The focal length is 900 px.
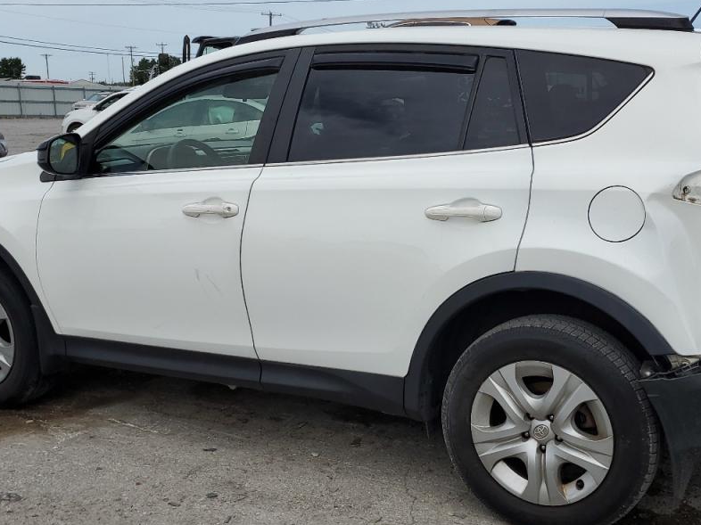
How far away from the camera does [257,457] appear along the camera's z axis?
3996 millimetres

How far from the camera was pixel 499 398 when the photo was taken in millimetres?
3164

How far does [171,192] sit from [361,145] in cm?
91

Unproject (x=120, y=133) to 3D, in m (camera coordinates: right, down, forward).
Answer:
(-1.05, -0.59, 4.20)

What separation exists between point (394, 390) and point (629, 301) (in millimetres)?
1001

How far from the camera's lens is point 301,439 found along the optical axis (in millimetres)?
4202

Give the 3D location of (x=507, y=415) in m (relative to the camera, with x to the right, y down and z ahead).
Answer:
(0.56, 0.55, 3.17)

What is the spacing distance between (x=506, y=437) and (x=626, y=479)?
0.44 m

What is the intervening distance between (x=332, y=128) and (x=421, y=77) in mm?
423

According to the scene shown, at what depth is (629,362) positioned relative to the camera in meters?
2.98

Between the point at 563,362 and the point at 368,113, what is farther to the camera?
the point at 368,113

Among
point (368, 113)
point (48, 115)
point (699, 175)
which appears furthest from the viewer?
point (48, 115)

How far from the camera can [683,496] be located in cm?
341

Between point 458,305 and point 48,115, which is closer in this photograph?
point 458,305

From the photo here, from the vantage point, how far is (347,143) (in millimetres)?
3601

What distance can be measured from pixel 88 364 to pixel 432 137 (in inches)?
81.1

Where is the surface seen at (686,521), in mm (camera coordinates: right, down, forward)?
(1262, 975, 3306)

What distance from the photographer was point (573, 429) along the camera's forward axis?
3.06 meters

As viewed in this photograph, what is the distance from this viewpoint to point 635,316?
291 cm

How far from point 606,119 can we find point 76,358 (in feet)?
8.92

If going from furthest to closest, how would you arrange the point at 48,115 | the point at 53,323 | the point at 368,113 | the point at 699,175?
the point at 48,115 → the point at 53,323 → the point at 368,113 → the point at 699,175

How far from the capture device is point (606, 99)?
3104mm

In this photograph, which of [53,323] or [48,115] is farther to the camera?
[48,115]
